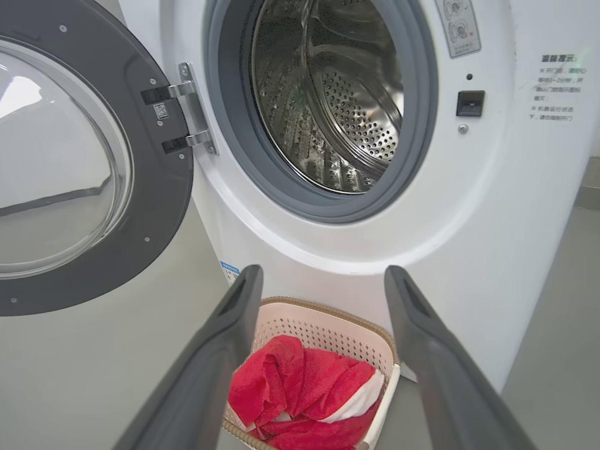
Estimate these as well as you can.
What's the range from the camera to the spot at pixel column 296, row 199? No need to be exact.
45 cm
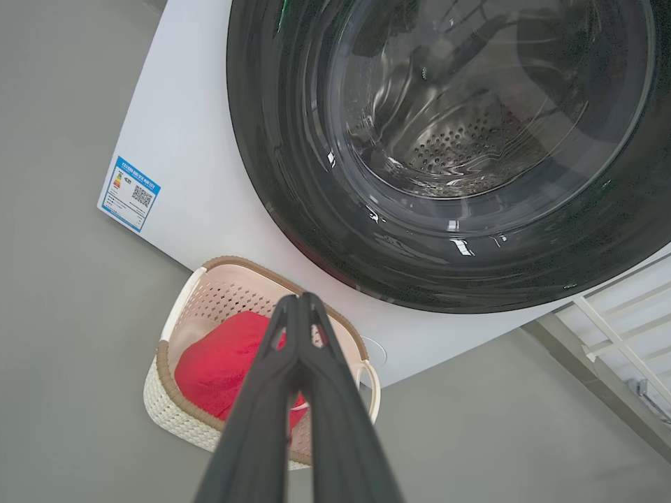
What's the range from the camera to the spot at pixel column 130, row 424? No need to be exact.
36 cm
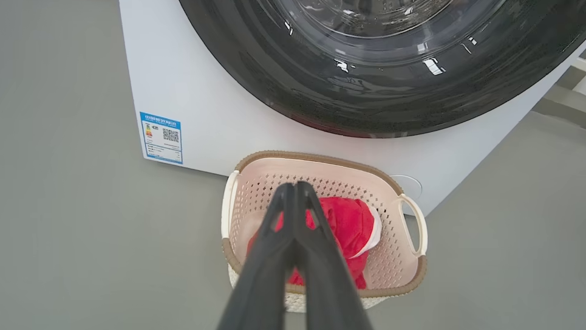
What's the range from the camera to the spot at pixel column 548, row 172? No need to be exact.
88 cm
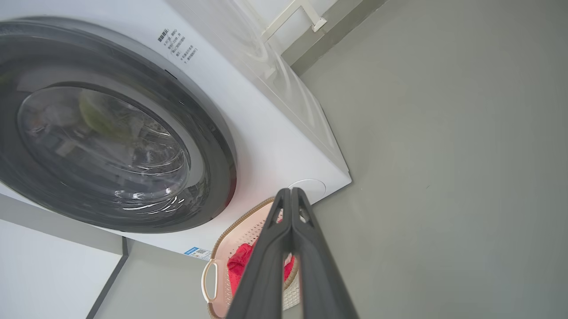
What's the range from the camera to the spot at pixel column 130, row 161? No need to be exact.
44 cm
